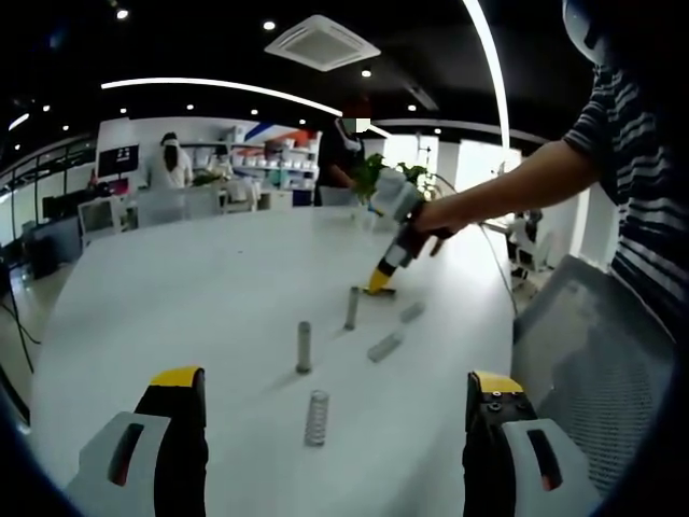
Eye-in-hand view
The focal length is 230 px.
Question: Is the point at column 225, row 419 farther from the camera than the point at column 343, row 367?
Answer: Nope

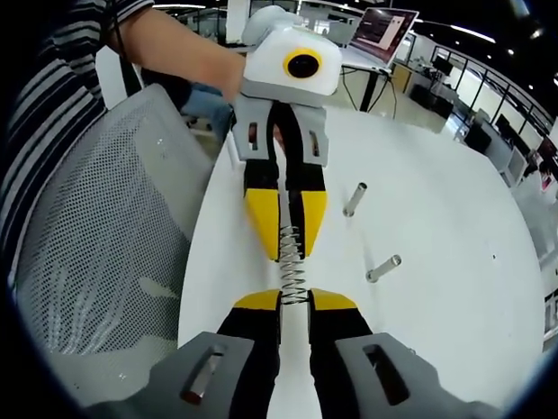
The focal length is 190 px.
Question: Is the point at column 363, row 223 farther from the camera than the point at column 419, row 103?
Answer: Nope

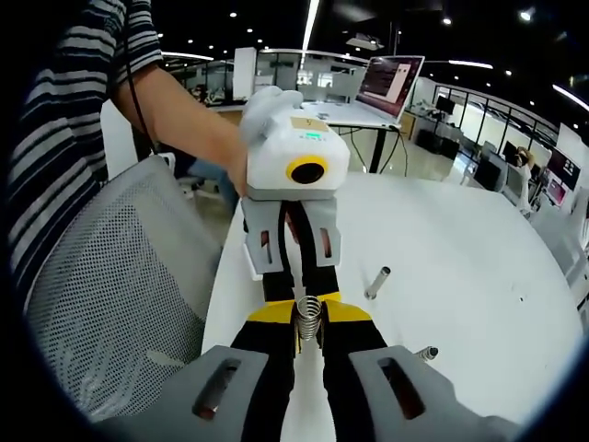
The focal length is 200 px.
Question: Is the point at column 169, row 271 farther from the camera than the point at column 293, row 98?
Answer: Yep

